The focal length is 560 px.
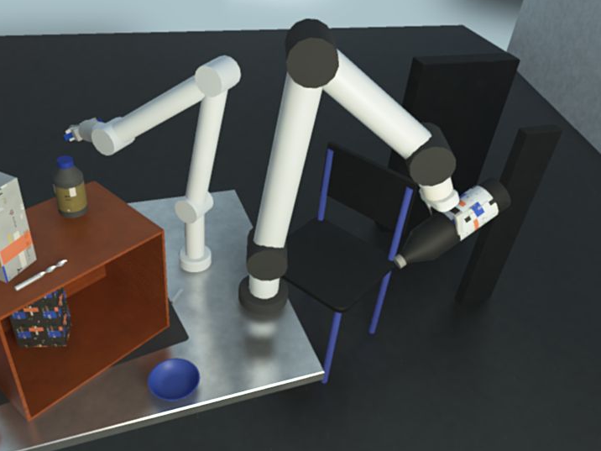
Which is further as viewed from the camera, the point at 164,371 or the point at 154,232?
the point at 164,371

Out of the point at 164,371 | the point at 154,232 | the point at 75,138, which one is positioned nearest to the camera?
the point at 154,232

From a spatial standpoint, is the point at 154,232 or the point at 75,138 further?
the point at 75,138

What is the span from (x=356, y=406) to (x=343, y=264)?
0.591 metres

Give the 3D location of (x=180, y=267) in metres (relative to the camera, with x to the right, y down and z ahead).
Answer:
(-0.328, 0.114, 1.532)

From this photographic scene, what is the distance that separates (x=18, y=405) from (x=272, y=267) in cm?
59.9

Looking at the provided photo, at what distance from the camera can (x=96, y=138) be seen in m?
1.308

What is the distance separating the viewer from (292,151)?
3.819ft

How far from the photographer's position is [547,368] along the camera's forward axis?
2.593 metres

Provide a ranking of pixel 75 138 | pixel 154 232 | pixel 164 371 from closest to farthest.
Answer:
pixel 154 232
pixel 164 371
pixel 75 138

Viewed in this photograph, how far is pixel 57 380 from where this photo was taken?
3.967 feet

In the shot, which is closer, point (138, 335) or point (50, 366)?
point (50, 366)

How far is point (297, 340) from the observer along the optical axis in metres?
1.373

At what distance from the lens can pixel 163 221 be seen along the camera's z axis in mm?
1681

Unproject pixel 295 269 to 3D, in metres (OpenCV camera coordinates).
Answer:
(-0.022, 0.176, 2.264)

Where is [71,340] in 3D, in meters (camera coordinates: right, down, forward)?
(-0.525, 0.264, 1.296)

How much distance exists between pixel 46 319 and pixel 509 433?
6.173ft

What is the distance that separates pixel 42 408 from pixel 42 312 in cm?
19.7

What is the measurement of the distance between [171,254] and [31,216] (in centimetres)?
45.5

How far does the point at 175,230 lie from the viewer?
1653mm

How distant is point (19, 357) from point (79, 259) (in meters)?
0.335

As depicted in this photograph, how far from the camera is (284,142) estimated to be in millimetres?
1155

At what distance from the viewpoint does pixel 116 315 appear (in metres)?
1.368
